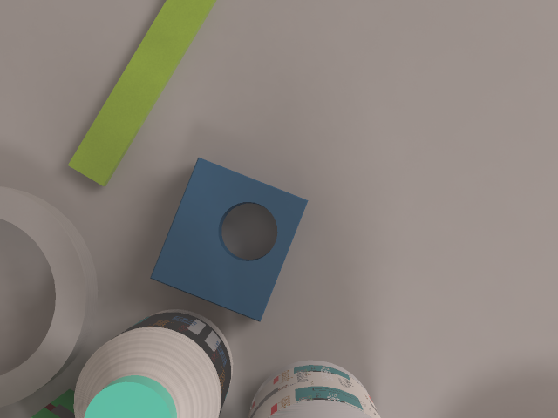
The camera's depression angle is 89 degrees.
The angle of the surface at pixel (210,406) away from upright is 31 degrees.
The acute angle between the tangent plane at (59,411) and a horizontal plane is 90 degrees.
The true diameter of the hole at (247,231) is 2.7 cm.
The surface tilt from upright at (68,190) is 90 degrees.
